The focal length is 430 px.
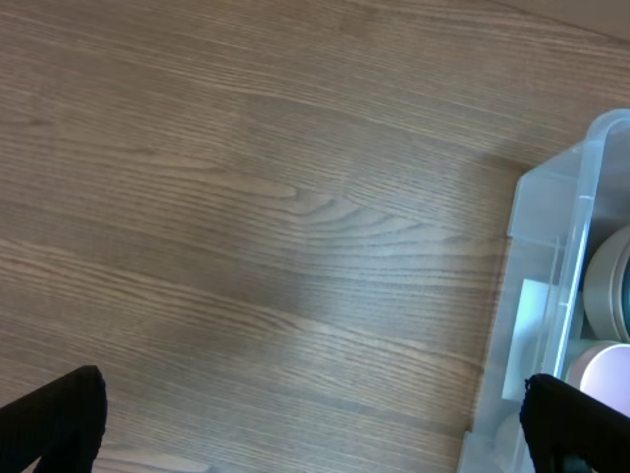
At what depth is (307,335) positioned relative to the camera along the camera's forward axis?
42.7cm

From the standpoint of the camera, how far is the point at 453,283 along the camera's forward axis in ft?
1.44

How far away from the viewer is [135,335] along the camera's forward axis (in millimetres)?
418

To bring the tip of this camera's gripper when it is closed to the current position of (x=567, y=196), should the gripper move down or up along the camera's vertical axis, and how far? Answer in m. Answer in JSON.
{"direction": "up", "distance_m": 0.066}

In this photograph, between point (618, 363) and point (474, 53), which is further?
point (474, 53)

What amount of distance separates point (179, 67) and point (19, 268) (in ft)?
0.83

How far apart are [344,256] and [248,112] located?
0.581ft

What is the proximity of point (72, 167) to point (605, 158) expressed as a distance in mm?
498

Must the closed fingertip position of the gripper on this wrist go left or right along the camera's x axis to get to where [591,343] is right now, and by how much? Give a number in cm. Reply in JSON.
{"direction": "right", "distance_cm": 23.1}

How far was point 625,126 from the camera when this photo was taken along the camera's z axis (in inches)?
12.48

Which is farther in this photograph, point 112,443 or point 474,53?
point 474,53

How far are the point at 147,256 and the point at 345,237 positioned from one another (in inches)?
7.82

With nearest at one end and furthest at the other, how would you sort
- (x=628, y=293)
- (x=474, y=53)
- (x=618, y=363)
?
(x=618, y=363) < (x=628, y=293) < (x=474, y=53)

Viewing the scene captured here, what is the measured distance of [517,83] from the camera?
1.492 feet

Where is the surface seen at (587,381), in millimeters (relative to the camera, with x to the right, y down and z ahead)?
(214, 114, 329)

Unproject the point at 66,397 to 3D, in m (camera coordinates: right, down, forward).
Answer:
(-0.047, 0.031, 0.081)

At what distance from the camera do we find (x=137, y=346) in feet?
1.37

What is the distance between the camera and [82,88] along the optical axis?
0.43m

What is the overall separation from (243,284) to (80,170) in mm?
198

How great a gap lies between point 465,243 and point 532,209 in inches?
2.96

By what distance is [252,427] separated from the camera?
419mm

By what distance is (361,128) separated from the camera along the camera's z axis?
44.3 centimetres

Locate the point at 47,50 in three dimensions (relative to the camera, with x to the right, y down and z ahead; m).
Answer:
(-0.270, -0.188, 0.431)

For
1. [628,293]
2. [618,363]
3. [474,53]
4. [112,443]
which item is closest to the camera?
[618,363]

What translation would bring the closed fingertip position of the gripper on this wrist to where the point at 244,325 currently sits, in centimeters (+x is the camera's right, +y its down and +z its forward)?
(-7.0, 5.4, 32.9)

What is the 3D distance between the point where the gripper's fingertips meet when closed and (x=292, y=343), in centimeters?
34.0

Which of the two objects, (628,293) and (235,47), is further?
(235,47)
